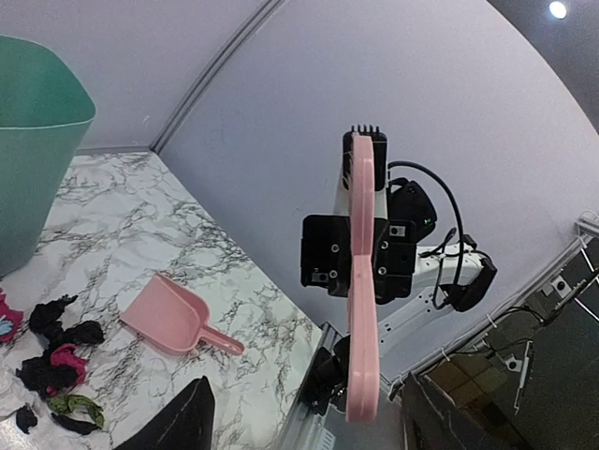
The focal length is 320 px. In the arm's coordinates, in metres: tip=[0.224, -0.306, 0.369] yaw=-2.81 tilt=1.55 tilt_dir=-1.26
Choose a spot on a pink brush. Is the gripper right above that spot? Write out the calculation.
Pink brush: pixel (365, 365)
Where the gripper would land: below the picture
Error right in the picture ≈ 0.007 m
Error up in the picture ≈ 0.005 m
Picture right, in the arm's axes = (cos(yaw), sin(yaw)) = (cos(-2.81), sin(-2.81)) = (-0.946, -0.326)
Picture up, in the arm's axes = (-sin(yaw), cos(yaw)) = (0.326, -0.946)
Move = error right × picture right + error up × picture up = 0.007 × (-0.946, -0.326) + 0.005 × (0.326, -0.946) = (-0.005, -0.007) m
Goal = tip + move = (0.224, -0.306) + (-0.005, -0.007) = (0.219, -0.313) m
Length of the move = √((-0.005)² + (-0.007)²) = 0.009 m
Lined up (within 0.02 m)? 0.009 < 0.02, so yes
